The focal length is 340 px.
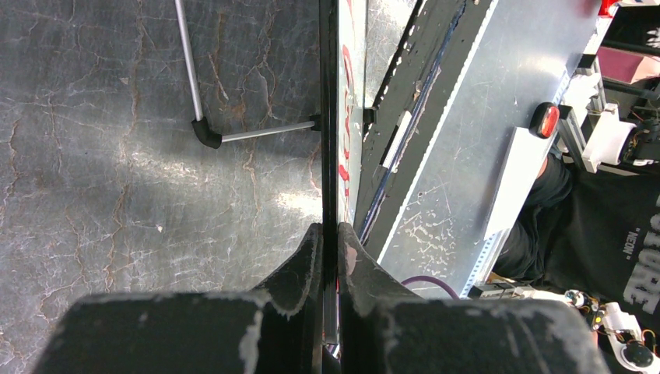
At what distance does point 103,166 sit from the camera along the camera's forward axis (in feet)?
0.697

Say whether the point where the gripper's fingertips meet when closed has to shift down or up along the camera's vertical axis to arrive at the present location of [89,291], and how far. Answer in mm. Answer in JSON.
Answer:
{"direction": "down", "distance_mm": 53}

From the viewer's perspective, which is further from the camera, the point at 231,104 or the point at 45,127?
the point at 231,104

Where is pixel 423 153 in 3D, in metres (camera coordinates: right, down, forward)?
(0.115, -0.045, 0.436)

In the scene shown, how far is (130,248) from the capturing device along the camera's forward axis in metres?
0.241

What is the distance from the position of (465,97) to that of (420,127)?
97 millimetres

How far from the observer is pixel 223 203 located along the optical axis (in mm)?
277

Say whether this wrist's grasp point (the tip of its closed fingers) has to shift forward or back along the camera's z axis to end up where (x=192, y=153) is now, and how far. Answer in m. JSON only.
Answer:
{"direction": "forward", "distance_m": 0.097}

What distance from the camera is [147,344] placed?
3.1 cm

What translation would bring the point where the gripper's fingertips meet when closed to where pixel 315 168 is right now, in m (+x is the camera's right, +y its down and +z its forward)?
(-0.017, -0.037, 0.178)

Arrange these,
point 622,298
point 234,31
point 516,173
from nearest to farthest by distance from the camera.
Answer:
point 234,31 → point 516,173 → point 622,298

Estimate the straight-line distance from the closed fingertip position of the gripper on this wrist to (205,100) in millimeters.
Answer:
150

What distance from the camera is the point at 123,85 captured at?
204 mm

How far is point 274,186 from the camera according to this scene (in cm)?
30.3

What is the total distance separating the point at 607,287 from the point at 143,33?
1.120 meters

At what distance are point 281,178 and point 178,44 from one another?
0.438 ft

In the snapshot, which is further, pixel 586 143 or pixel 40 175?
pixel 586 143

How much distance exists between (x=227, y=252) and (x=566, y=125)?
2.641ft

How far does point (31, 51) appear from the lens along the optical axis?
6.85 inches

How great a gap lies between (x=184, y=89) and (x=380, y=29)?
0.193 m

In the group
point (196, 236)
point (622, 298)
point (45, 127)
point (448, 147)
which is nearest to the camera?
point (45, 127)

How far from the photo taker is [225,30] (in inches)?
9.07

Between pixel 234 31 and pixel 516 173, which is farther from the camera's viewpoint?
pixel 516 173

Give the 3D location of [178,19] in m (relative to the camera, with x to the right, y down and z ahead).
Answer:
(-0.099, -0.106, 0.210)

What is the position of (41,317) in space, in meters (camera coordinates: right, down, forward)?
(-0.193, 0.085, 0.219)

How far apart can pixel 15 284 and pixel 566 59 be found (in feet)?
2.728

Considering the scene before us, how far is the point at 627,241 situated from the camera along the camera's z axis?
85.6 centimetres
